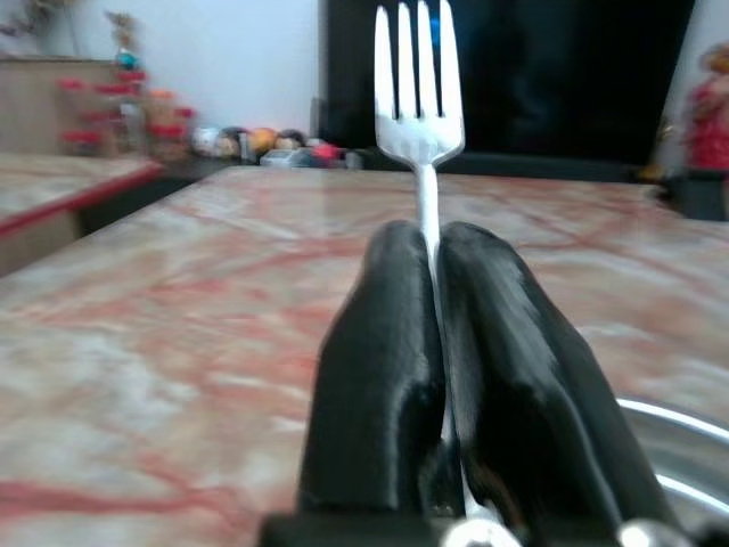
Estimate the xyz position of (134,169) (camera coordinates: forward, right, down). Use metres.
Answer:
(0.864, -0.431, -0.184)

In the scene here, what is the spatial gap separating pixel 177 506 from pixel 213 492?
0.62 inches

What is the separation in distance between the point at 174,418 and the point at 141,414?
2.0 cm

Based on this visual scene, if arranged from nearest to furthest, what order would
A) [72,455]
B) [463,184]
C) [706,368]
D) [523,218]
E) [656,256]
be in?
[72,455], [706,368], [656,256], [523,218], [463,184]

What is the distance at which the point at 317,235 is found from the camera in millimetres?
523

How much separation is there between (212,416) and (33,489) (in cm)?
8.3

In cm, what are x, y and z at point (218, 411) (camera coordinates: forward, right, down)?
(26.3, -8.4, 8.1)

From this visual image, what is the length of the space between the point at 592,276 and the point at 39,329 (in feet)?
1.52

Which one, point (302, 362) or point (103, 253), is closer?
point (302, 362)

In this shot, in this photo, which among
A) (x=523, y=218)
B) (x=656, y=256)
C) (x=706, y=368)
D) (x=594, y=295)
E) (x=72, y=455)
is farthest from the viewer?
(x=523, y=218)

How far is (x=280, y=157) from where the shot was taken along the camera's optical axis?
4.373ft

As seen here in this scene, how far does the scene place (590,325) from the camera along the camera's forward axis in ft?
1.16

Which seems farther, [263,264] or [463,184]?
[463,184]

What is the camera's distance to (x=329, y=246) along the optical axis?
494 millimetres

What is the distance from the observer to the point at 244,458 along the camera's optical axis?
0.23 metres

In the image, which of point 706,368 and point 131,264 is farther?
point 131,264

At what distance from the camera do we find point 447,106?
0.389 ft

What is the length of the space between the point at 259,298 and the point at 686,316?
1.128ft

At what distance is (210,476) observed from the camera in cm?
22.1

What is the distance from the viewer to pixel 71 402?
10.56 inches

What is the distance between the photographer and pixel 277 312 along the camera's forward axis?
1.200 ft

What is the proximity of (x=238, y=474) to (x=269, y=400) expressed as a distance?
0.178ft

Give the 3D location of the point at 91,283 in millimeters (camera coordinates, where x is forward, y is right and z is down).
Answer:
(410, -243, 13)
